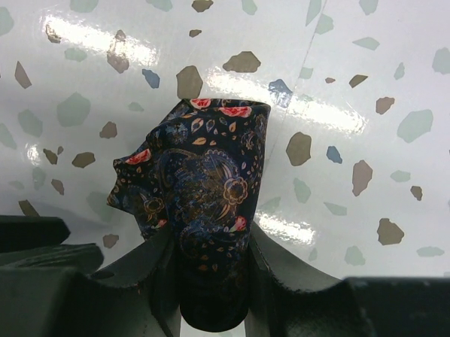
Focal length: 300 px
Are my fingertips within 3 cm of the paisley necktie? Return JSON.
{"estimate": false}
